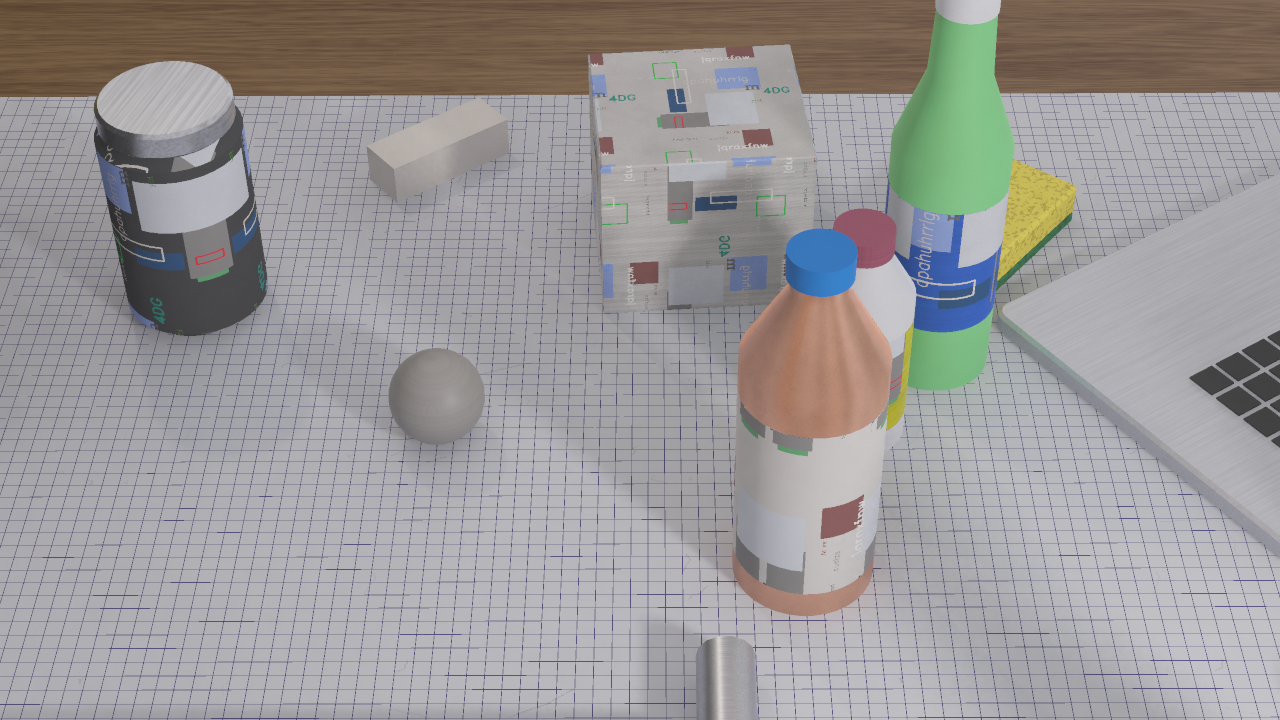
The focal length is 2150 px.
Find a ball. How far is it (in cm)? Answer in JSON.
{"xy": [436, 396], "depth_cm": 106.1}
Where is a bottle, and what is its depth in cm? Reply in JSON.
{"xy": [810, 435], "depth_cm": 92.8}
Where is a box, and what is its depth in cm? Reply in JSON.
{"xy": [697, 175], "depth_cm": 111.3}
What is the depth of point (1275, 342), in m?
1.130
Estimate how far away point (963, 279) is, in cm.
107.4
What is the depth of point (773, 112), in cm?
114.2
